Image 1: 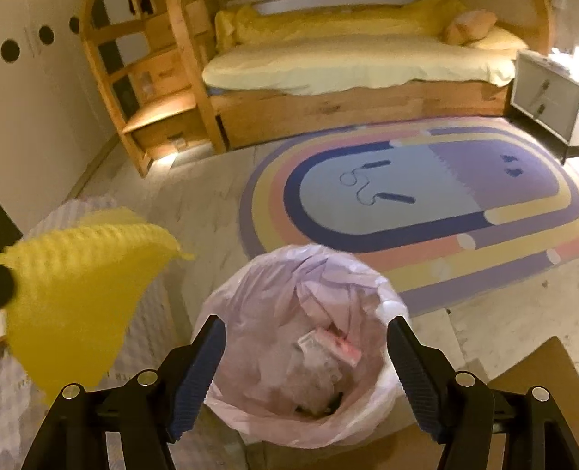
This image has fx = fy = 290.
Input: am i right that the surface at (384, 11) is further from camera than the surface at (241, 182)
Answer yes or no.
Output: Yes.
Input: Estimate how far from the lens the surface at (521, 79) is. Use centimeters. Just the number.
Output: 88.2
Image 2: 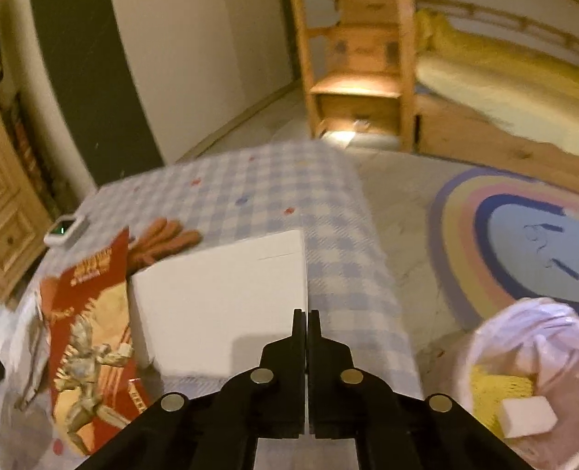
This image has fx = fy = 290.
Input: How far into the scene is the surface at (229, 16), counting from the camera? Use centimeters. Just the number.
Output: 135.0
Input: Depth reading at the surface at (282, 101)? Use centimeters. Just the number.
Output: 202.2
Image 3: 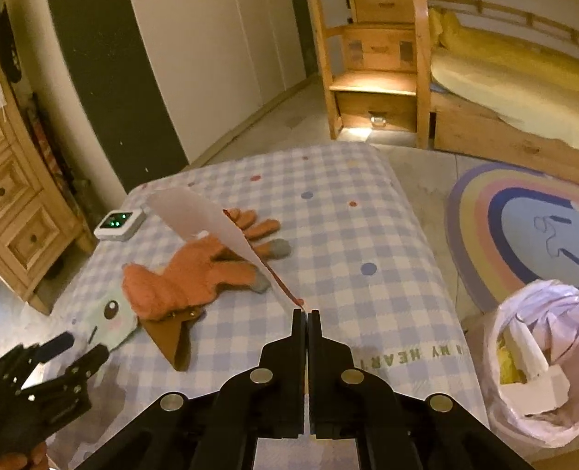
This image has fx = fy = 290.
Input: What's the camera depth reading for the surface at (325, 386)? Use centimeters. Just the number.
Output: 7.5
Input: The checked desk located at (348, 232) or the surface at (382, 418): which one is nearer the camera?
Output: surface at (382, 418)
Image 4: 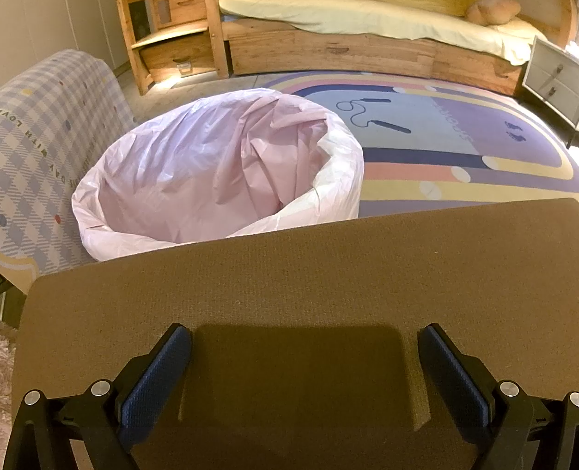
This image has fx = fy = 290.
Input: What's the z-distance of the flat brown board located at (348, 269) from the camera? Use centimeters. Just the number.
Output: 12.5
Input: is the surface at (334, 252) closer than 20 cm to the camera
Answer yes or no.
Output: Yes.
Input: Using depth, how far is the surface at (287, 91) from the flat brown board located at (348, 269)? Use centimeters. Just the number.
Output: 101.7
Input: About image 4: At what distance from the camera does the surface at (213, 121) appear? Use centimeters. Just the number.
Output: 34.0
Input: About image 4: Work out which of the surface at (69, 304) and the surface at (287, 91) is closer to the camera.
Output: surface at (69, 304)
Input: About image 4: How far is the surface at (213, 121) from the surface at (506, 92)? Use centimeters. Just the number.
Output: 156.8
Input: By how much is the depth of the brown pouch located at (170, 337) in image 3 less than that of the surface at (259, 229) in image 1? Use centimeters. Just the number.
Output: 65.6
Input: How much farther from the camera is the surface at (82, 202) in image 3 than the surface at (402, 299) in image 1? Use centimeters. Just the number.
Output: 55.0
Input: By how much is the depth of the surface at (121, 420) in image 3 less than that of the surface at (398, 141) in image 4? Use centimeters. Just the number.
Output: 53.8
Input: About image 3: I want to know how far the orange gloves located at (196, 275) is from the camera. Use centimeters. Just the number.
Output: 25.8
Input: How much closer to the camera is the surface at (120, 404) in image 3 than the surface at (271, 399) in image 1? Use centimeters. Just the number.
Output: 21.6
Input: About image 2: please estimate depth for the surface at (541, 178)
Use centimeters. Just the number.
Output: 87.3
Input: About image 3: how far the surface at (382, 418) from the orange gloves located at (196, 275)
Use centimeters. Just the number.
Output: 23.0
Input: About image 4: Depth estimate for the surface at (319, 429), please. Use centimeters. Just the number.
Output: 8.3
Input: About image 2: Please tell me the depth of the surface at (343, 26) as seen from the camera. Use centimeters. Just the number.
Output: 128.3
